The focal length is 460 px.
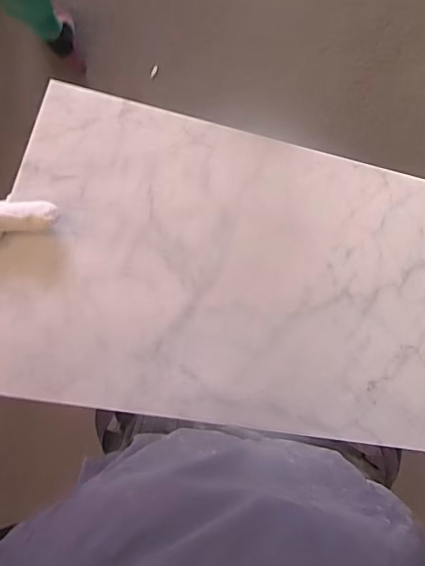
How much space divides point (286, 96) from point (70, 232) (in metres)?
1.04

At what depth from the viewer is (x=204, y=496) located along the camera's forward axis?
26.8 centimetres

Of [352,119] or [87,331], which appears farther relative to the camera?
[352,119]

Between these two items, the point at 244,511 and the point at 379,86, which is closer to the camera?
the point at 244,511

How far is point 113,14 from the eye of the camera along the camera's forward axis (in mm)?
1301

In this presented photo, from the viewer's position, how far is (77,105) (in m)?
0.47

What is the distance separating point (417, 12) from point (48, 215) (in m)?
1.25

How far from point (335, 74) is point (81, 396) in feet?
3.83

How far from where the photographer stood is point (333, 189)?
1.637 feet

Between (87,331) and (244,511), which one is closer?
(244,511)

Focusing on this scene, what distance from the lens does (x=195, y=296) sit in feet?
1.47

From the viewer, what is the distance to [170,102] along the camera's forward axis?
134.8 cm

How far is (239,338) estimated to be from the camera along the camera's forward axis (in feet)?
1.48

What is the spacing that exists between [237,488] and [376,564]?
0.08m

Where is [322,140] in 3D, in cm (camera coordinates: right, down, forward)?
(33.1, -42.8, 131.4)

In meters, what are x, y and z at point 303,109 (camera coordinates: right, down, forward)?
(0.269, -0.512, 1.285)

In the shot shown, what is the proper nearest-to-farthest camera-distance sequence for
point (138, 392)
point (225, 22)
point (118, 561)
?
point (118, 561) → point (138, 392) → point (225, 22)

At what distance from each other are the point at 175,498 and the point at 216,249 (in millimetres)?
249

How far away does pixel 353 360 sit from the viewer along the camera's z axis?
461 mm

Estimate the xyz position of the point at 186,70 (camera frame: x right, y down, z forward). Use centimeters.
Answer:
(-7.5, -62.6, 131.4)

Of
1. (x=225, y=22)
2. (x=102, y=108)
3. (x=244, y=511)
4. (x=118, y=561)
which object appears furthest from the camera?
(x=225, y=22)

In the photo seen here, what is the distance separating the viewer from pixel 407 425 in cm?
45.3

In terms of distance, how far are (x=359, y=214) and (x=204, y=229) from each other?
18.0 cm
